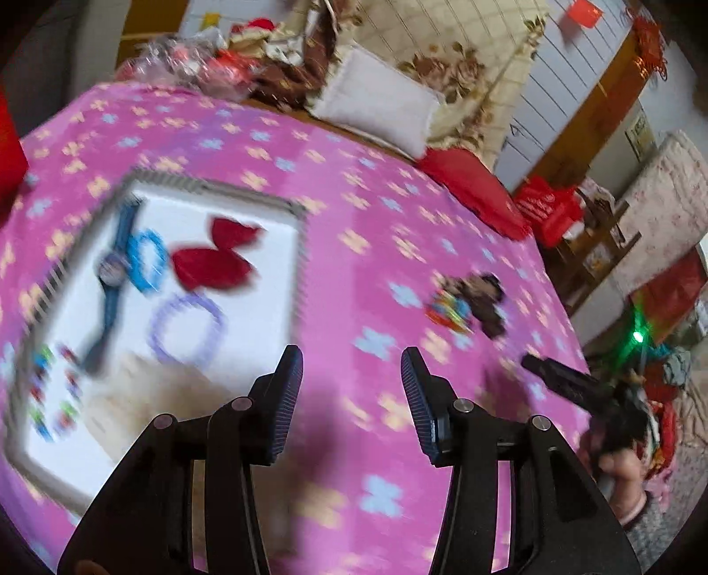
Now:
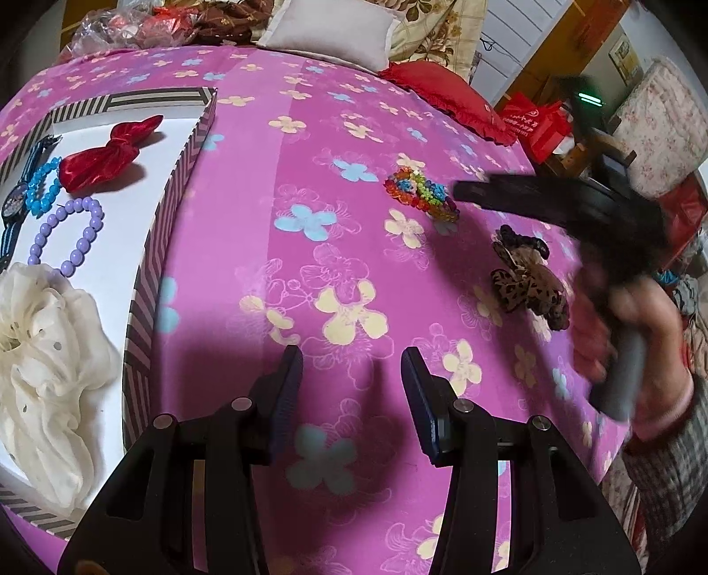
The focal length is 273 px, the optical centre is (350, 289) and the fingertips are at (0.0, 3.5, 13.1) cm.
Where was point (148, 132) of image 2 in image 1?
[249, 239]
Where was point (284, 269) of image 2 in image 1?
[361, 377]
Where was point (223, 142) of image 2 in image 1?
[311, 260]
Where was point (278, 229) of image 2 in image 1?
[357, 348]
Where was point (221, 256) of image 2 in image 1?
[323, 367]
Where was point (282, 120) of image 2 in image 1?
[350, 236]
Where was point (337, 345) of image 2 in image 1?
[393, 429]
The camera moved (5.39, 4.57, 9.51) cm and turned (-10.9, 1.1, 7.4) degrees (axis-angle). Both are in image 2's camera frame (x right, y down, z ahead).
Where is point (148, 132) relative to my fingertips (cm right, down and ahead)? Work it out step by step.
Same point in image 1: (249, 239)
Lens distortion: too large to triangulate
Depth by eye ≈ 15.3 cm
Right of the camera ≈ -17.0 cm
Down from the camera ≈ -13.2 cm
From the fingertips = (right, down, depth) − fingertips = (-17.0, -13.2, 15.3) − (0.0, 3.5, 13.1) = (-17.0, -16.7, 2.2) cm
Between the fingers? no
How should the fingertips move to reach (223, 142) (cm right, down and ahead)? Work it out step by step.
Same point in image 1: (311, 260)
Lens distortion: too large to triangulate
Depth by eye ≈ 19.9 cm
Right of the camera ≈ -11.3 cm
Down from the camera ≈ -13.1 cm
From the fingertips = (right, down, depth) − fingertips = (-11.3, -13.1, 19.9) − (0.0, 3.5, 13.1) = (-11.3, -16.6, 6.8) cm
Between the fingers? no
